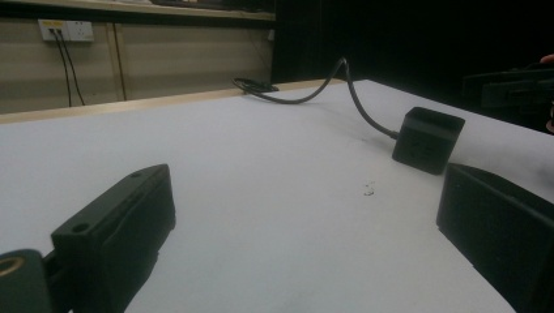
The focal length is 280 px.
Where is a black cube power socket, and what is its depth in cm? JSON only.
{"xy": [431, 128], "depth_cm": 30.9}
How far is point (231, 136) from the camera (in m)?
0.353
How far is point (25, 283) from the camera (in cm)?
4.5
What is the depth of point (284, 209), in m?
0.245
